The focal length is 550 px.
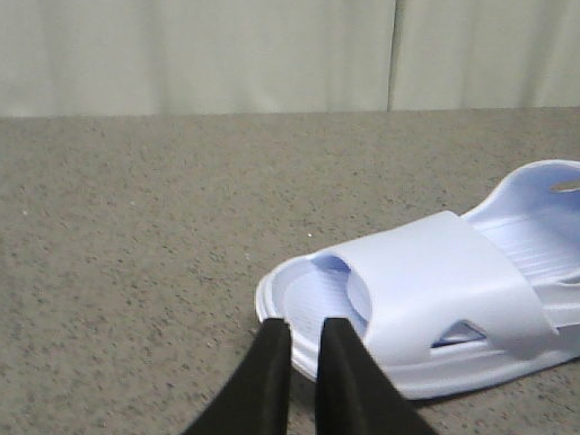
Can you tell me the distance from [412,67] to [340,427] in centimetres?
57.5

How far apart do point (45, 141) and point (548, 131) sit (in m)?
0.516

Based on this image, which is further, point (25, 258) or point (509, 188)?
point (25, 258)

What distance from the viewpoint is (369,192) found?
1.509 ft

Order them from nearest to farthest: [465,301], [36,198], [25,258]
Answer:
[465,301]
[25,258]
[36,198]

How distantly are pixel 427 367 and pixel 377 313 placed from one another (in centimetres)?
3.3

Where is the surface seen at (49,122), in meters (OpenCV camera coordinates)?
(-0.234, -0.093, 0.550)

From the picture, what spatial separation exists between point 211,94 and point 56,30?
0.153 m

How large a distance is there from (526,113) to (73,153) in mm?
502

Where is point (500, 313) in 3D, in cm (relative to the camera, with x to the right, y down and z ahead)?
(9.8, 4.5, 25.8)

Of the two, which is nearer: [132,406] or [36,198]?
[132,406]

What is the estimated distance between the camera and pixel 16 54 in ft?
1.719

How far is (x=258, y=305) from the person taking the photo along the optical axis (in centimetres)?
26.9

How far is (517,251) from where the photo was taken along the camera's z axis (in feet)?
1.031

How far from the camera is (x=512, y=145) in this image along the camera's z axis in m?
0.565

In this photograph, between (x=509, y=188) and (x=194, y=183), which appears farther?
(x=194, y=183)

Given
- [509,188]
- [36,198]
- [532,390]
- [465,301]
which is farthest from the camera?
[36,198]

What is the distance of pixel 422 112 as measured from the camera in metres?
0.636

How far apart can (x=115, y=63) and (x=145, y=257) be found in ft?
0.872

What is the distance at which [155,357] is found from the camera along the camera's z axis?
289 millimetres

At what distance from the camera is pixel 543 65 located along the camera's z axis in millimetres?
648

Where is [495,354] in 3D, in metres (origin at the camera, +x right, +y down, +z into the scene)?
(0.098, 0.065, 0.266)

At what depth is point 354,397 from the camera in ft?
0.272
